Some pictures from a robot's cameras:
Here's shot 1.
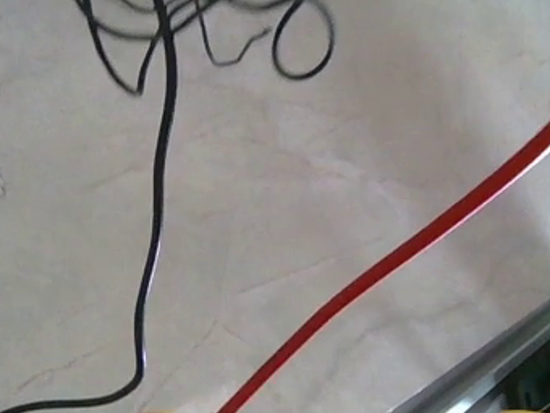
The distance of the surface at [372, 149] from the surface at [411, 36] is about 83 millimeters.
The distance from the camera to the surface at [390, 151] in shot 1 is 362 millimeters.
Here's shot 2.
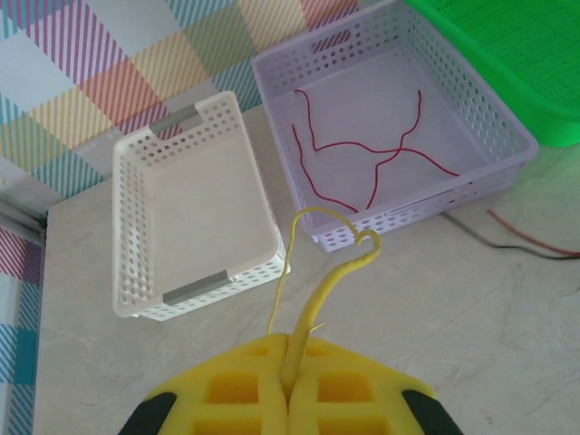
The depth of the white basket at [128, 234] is 487 millimeters.
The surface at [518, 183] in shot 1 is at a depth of 441 millimeters.
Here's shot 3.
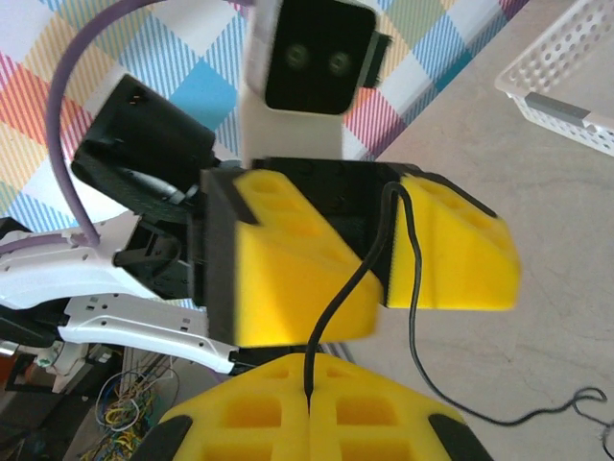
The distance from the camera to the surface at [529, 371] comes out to 361 millimeters.
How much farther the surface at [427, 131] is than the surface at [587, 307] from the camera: 294 millimeters.
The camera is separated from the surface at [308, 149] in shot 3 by 162 millimeters.
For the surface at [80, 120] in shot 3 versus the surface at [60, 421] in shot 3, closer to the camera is the surface at [80, 120] in shot 3.
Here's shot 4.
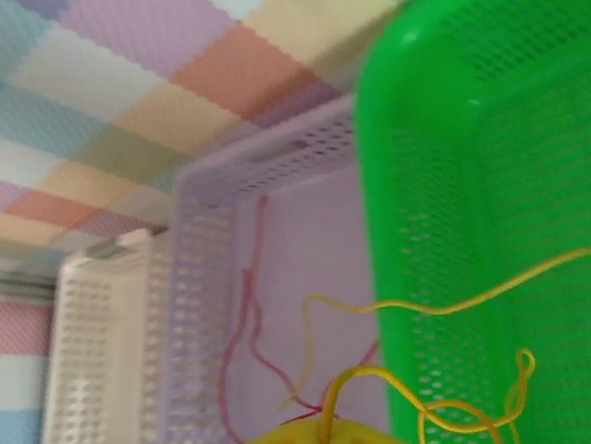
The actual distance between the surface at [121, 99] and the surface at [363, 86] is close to 208 millimeters.
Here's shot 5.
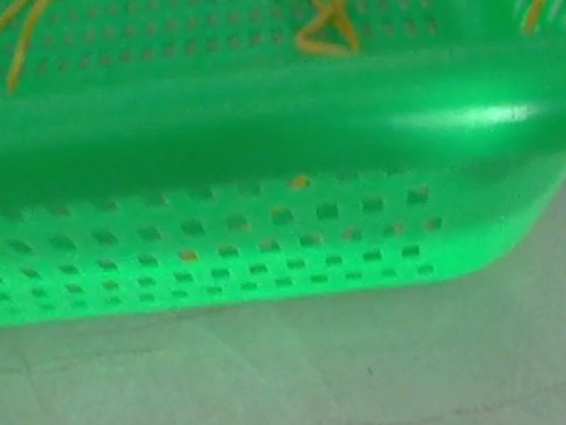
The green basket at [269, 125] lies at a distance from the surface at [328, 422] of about 96 millimeters.
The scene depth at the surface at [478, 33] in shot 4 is 348 millimeters.
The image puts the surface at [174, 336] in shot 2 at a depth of 460 millimeters.
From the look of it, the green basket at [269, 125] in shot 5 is 76 millimeters from the camera.
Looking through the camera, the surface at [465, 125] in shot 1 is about 407 millimeters away.
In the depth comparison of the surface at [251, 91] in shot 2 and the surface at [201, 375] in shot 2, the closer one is the surface at [201, 375] in shot 2.
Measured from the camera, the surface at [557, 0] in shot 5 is 171 millimeters away.
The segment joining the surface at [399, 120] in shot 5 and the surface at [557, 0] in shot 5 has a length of 118 millimeters.
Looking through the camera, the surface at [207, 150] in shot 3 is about 215 millimeters away.
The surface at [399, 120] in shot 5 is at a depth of 74 millimeters.
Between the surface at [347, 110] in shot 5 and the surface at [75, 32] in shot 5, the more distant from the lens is the surface at [75, 32] in shot 5.
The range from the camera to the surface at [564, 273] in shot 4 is 329 millimeters.
